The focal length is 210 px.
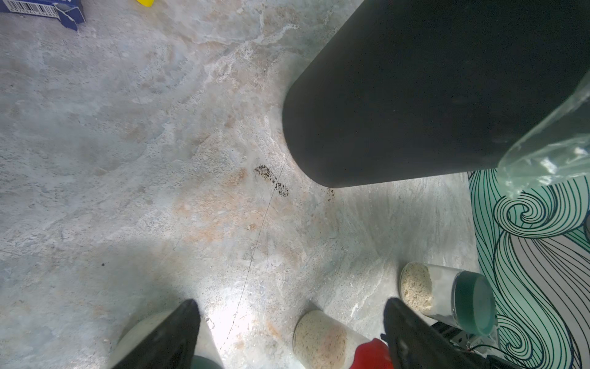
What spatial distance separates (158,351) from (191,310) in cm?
2.1

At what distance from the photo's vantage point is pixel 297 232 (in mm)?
292

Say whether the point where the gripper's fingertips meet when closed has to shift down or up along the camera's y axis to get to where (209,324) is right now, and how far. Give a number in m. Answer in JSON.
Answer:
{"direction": "down", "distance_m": 0.088}

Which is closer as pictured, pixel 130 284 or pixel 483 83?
pixel 483 83

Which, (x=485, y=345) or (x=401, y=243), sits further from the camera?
(x=485, y=345)

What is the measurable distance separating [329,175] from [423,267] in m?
0.257

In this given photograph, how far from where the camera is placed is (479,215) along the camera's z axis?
0.644 m

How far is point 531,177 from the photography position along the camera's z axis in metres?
0.129

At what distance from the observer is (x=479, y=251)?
645 mm

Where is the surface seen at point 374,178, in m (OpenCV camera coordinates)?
(0.098, -0.010, 0.243)

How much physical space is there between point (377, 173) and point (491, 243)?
66.6 centimetres

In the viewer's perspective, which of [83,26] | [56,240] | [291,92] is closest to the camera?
[56,240]

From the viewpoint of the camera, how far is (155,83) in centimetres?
22.1

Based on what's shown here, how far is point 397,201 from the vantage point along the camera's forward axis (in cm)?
41.6

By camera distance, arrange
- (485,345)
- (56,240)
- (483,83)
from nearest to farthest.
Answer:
1. (483,83)
2. (56,240)
3. (485,345)

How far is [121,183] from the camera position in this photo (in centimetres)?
19.9

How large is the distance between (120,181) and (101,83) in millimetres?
90

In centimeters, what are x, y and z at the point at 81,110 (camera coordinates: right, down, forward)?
(-19.1, -6.7, 18.9)

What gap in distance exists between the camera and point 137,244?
7.89 inches

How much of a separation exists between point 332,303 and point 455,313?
7.19 inches

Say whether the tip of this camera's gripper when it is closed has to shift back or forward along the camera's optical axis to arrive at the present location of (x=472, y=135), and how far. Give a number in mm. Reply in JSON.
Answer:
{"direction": "forward", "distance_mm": 36}

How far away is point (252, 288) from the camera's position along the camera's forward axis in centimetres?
25.3

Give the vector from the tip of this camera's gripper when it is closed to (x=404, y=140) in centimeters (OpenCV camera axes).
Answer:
(9.2, -8.7, 7.3)

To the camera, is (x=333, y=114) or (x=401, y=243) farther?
(x=401, y=243)

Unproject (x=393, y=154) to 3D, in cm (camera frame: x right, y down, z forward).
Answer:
(9.2, -2.9, 18.6)

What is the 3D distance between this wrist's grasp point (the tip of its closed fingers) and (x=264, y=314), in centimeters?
19.0

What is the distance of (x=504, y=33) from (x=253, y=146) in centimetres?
23.0
